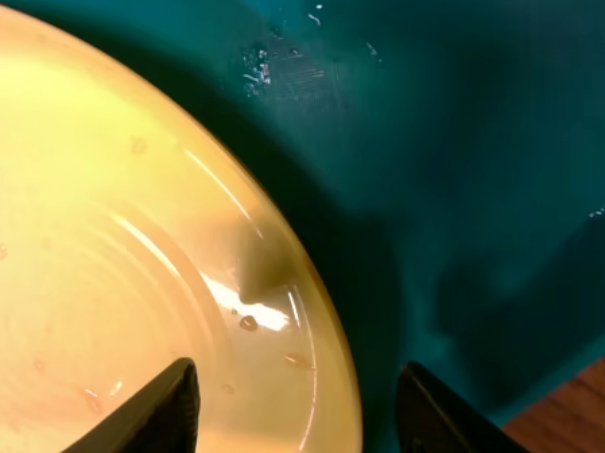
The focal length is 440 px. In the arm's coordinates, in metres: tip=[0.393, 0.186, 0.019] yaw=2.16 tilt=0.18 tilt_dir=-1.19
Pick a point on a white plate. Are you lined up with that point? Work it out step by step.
White plate: pixel (117, 231)
Spot straight below the gripper: (303, 351)
Offset right in the image ≈ -0.046 m
Offset up in the image ≈ 0.027 m
Image right, in the arm's axes = (cos(yaw), sin(yaw)) = (cos(2.16), sin(2.16)) = (-0.556, 0.831)
Image up, in the arm's axes = (-sin(yaw), cos(yaw)) = (-0.831, -0.556)
Move = offset right × image right + offset up × image up = -0.046 × (-0.556, 0.831) + 0.027 × (-0.831, -0.556) = (0.003, -0.053) m
Goal = tip + move = (0.393, 0.186) + (0.003, -0.053) = (0.396, 0.133) m
Distance to move = √(0.003² + (-0.053)²) = 0.053 m
Lined up (within 0.02 m)? 0.053 ≥ 0.02, so no
